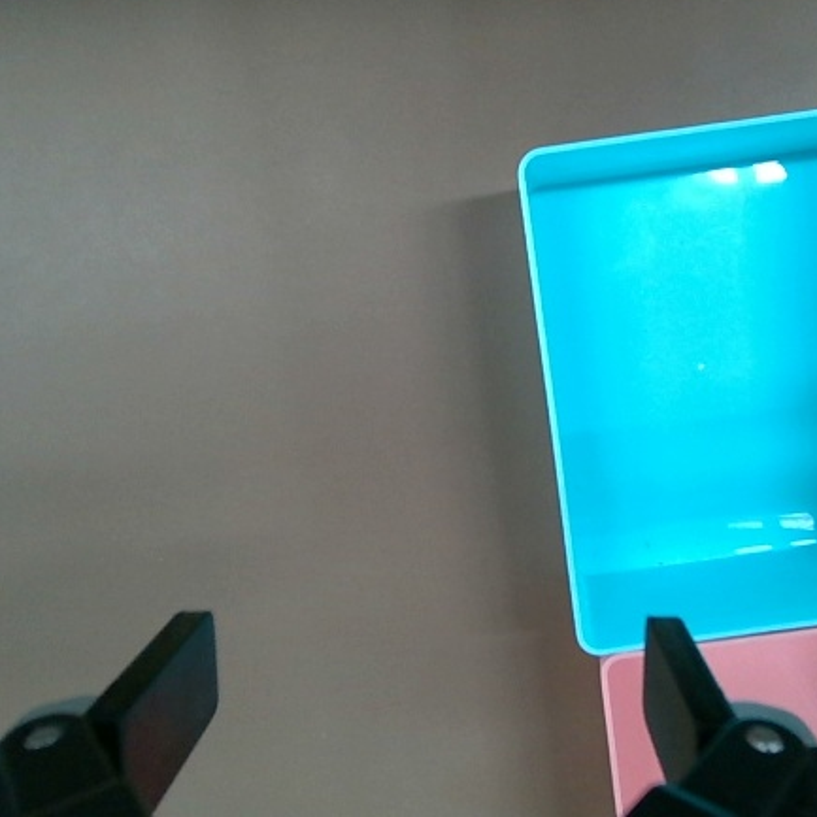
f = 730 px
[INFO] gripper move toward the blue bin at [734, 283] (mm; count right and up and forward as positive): +198, +77, +383
